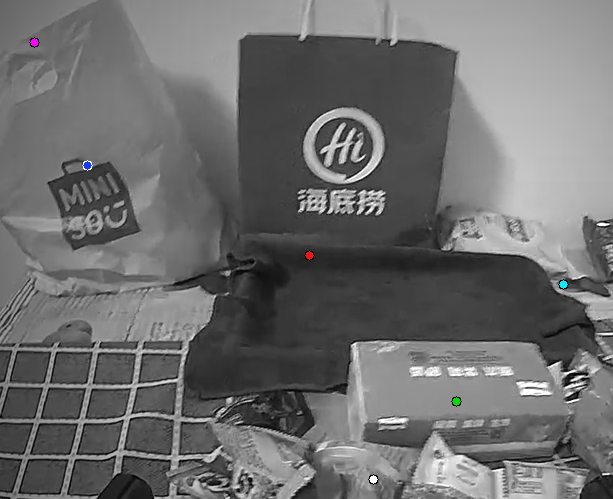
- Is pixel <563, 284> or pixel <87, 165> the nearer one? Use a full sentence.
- Comparing pixel <563, 284> with pixel <87, 165>, the nearer to the camera is pixel <87, 165>.
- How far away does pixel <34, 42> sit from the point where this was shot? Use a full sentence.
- The estimated depth of pixel <34, 42> from the camera is 392mm.
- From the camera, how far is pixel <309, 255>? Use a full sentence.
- From the viewpoint of this photo, pixel <309, 255> is 583mm away.
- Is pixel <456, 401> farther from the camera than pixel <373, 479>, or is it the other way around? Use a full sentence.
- For pixel <456, 401> versus pixel <373, 479>, the deeper object is pixel <456, 401>.
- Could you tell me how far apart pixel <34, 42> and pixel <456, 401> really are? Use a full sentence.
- The segment joining pixel <34, 42> and pixel <456, 401> has a length of 466mm.
